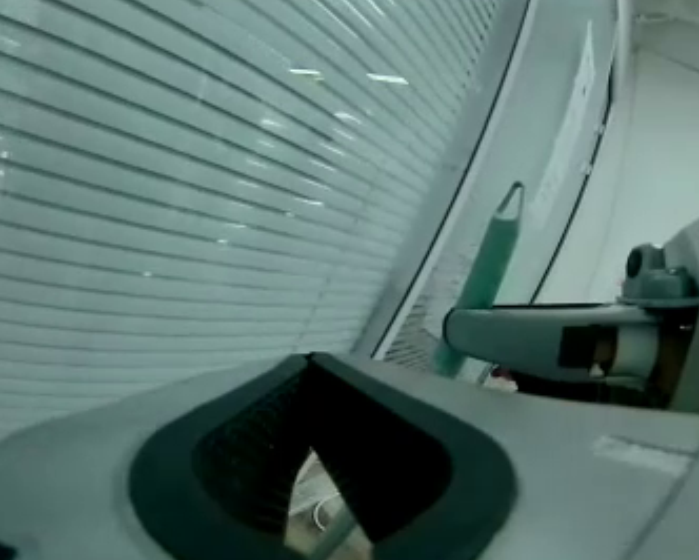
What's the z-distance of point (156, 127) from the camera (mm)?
About 189 mm from the camera.
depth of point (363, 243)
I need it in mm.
Its depth is about 449 mm.
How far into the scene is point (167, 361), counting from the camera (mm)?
Close to 316 mm.
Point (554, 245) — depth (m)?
Maybe 2.224 m.
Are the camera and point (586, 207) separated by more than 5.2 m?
No.
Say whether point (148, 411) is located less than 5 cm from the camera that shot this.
No.
